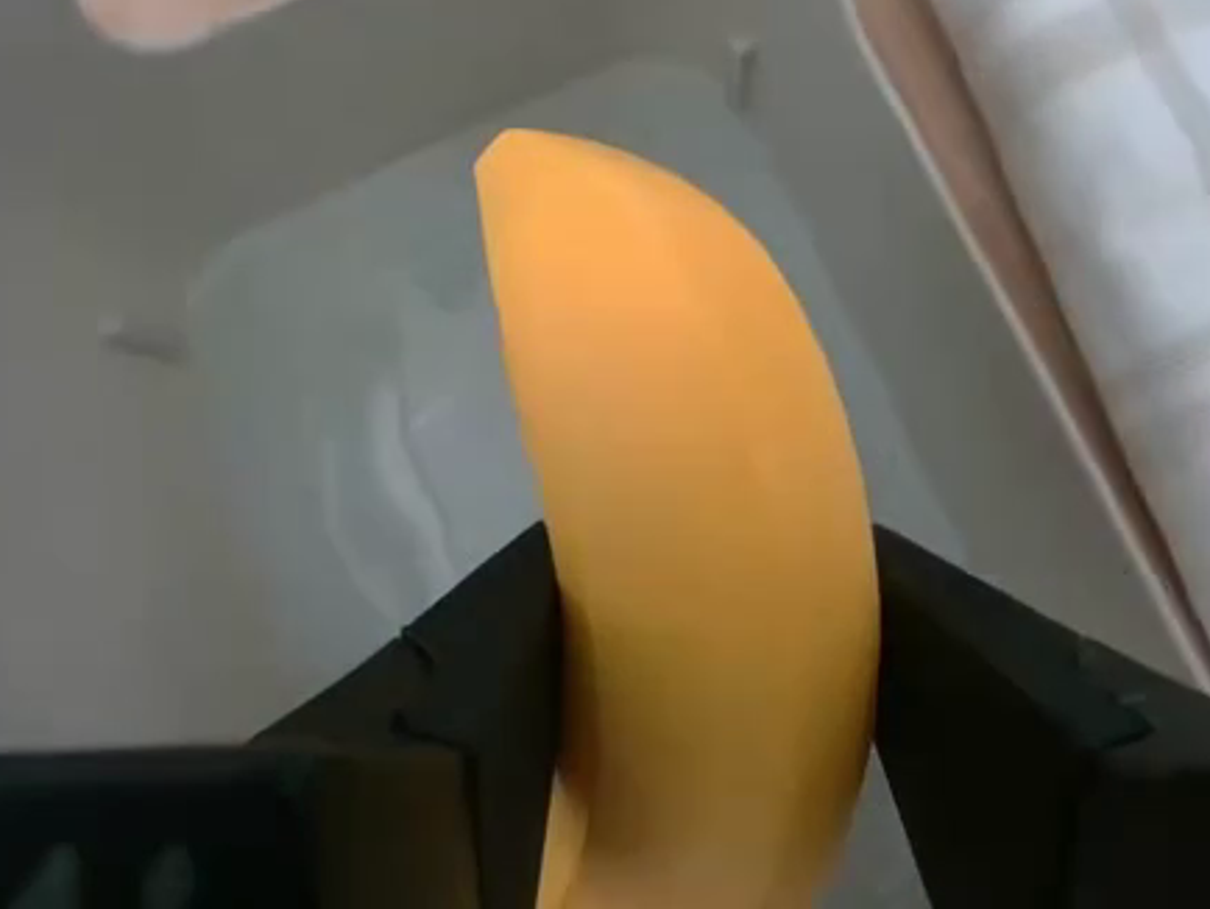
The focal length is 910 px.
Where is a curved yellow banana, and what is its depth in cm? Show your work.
Pixel: (684, 433)
Opposite edges: (550, 528), (861, 500)
Apparent span = √((861 − 550)² + (528 − 500)²) = 312 px
True span ≈ 2.9 cm
Distance = focal length × true span / apparent span = 910 × 2.9 / 312 = 8.5 cm
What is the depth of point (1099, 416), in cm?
15.6
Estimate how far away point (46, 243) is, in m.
0.141
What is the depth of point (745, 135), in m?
0.169
